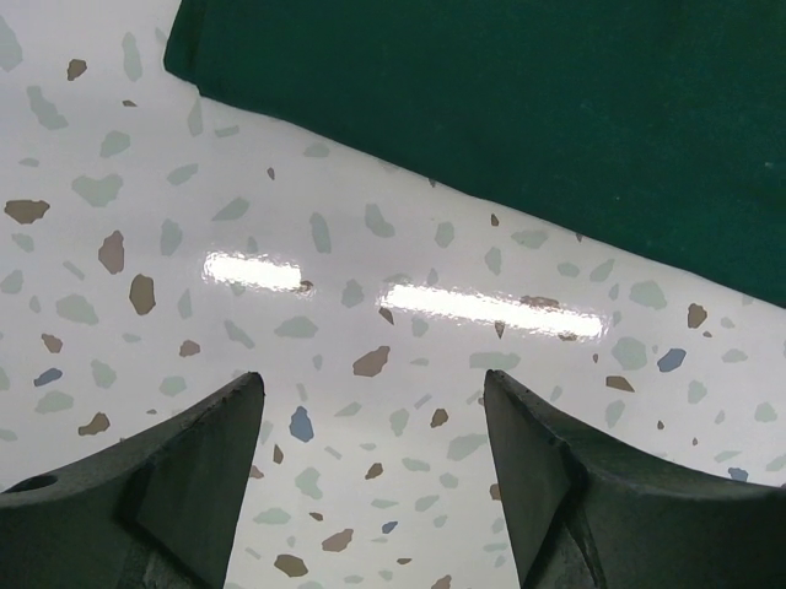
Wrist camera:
How far does the cloth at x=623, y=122 sit from the gripper fingertips?
Options: 3 inches | 1 inch | 6 inches
6 inches
